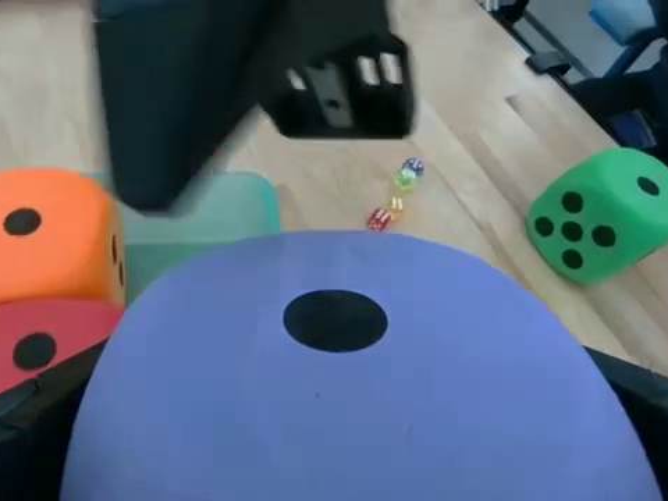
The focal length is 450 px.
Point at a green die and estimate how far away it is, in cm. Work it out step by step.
Location: (615, 209)
Opposite edges: (580, 163), (637, 260)
Size in pixels = √((637 - 580)² + (260 - 163)²) = 113 px
Physical size ≈ 8.1 cm
Depth = focal length · physical size / size in pixels = 450 · 8.1 / 113 = 32.3 cm
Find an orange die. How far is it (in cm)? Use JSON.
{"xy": [27, 241], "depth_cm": 21.3}
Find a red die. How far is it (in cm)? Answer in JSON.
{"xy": [21, 336], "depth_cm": 18.5}
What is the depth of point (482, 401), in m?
0.06
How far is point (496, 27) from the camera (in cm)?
55.7
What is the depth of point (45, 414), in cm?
6.3
